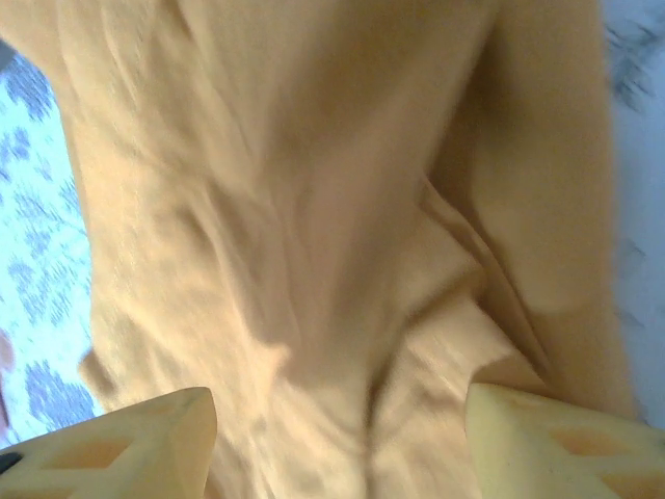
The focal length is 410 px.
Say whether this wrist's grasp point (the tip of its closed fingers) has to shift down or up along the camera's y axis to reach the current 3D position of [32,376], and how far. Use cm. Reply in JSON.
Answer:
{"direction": "down", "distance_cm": 4.5}

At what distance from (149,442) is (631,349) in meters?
0.09

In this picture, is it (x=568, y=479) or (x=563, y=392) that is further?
(x=563, y=392)

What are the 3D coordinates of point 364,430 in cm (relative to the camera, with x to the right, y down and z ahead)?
(0.7, 4.7, 10.4)

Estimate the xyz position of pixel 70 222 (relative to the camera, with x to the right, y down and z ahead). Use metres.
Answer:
(-0.128, -0.013, 0.194)

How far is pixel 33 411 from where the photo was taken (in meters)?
0.26

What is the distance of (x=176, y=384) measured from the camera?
13.9 centimetres

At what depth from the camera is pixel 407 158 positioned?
9.1cm

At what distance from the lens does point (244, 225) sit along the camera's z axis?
0.12m

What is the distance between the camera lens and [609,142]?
0.249 ft

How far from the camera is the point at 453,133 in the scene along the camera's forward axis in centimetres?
9.1

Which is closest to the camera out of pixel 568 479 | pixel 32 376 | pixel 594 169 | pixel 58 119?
pixel 568 479

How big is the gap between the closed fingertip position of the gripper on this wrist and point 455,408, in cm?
2.8

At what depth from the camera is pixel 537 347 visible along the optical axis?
0.09m

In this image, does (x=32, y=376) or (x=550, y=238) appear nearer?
(x=550, y=238)

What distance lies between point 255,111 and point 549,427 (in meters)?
0.10

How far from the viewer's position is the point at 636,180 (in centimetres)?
7.5

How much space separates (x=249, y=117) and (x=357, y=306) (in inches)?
2.25

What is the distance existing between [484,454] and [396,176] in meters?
0.06

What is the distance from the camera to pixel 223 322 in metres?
0.13

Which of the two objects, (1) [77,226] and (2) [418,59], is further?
(1) [77,226]

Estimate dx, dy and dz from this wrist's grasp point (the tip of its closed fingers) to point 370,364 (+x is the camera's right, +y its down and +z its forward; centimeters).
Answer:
(0.7, -0.7, 0.8)

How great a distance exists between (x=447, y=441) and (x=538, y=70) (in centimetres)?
8.6

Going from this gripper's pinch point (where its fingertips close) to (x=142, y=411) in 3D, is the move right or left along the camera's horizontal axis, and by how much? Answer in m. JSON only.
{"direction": "left", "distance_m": 0.039}

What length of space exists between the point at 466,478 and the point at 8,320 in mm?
292

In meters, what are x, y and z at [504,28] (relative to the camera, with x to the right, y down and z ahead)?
(0.034, -0.045, 0.082)

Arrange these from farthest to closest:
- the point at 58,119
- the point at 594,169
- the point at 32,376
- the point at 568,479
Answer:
1. the point at 32,376
2. the point at 58,119
3. the point at 594,169
4. the point at 568,479
